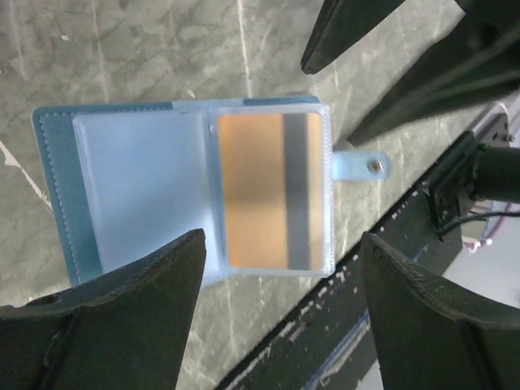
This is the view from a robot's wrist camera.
How far forward must the end effector still travel before its fingertips come level with the card holder at [164, 170] (cm)? Just the number.
3.7
Please say if the card holder at [164, 170] is on the left or right of the tool.
left
